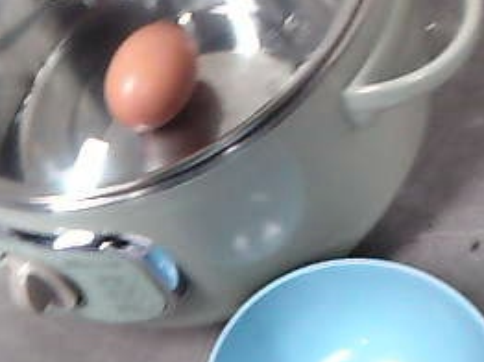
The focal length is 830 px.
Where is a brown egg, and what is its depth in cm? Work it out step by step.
Position in the image: (152, 74)
Endpoints: (123, 122), (180, 27)
Apparent span = √((180 - 123)² + (122 - 27)²) = 111 px
Real span ≈ 5.5 cm
Distance = focal length · real span / apparent span = 830 · 5.5 / 111 = 41.1 cm
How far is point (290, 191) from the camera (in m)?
0.333
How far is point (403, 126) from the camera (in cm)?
36.0
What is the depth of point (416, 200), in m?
0.419
